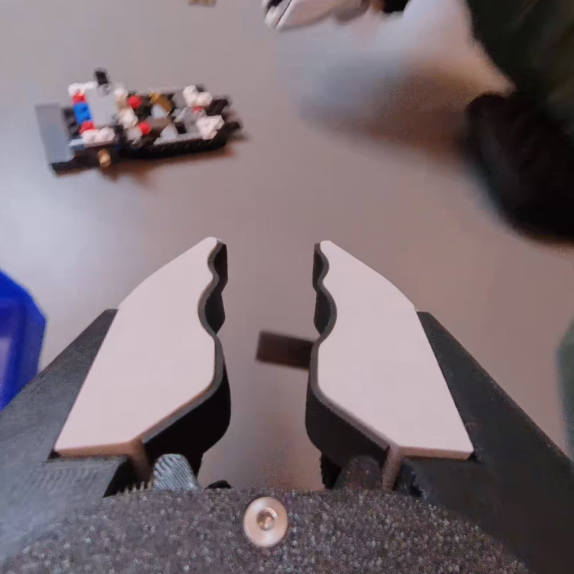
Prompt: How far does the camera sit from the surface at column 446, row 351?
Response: About 8.4cm

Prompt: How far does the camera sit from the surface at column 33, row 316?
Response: About 13.4cm

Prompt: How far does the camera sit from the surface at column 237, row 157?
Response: About 25.5cm

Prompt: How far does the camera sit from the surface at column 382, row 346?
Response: About 8.4cm

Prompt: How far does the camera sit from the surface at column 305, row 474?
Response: About 18.1cm

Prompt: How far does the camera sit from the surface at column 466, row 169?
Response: About 31.8cm

